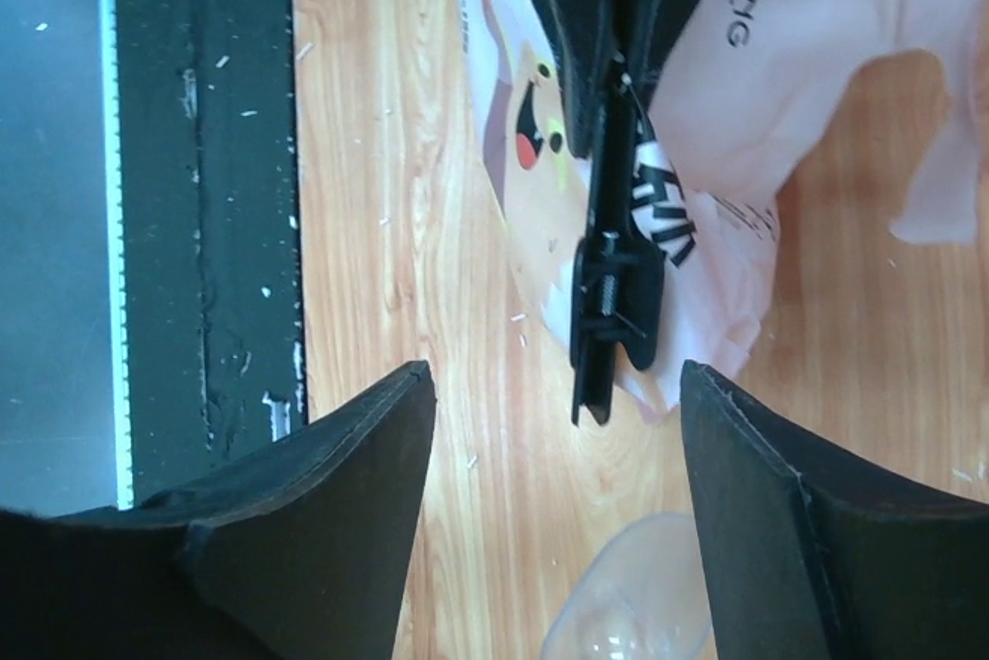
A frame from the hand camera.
Please say if the bag at (x=803, y=11) is on the left or right of the tool.
Answer: right
What is the remaining forward travel for the fingers to reach the bag at (x=803, y=11)?
Answer: The bag at (x=803, y=11): 11.7 centimeters.
